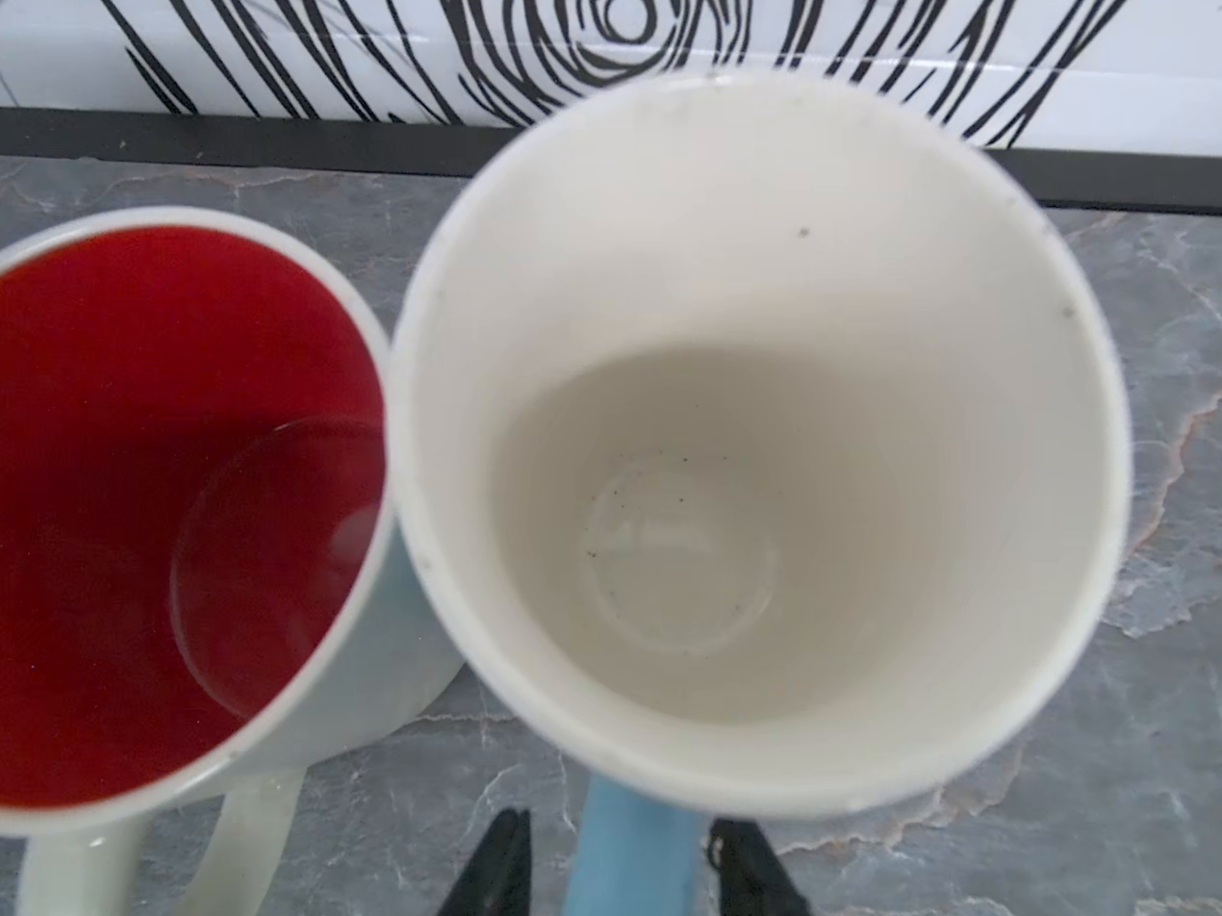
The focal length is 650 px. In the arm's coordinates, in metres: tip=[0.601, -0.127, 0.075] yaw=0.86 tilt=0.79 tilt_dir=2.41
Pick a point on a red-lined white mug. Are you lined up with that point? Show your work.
Red-lined white mug: pixel (89, 521)
Spot straight below the gripper: (619, 843)
Offset right in the image ≈ -0.107 m
Offset up in the image ≈ 0.051 m
Image right, in the arm's axes = (cos(yaw), sin(yaw)) = (cos(0.86), sin(0.86)) = (0.652, 0.758)
Image up, in the arm's axes = (-sin(yaw), cos(yaw)) = (-0.758, 0.652)
Move = offset right * image right + offset up * image up = -0.107 * (0.652, 0.758) + 0.051 * (-0.758, 0.652) = (-0.108, -0.048) m
Target = tip + move = (0.601, -0.127) + (-0.108, -0.048) = (0.493, -0.175) m
Distance to move = sqrt((-0.108)^2 + (-0.048)^2) = 0.118 m
Lined up (within 0.02 m)? 0.118 >= 0.02, so no
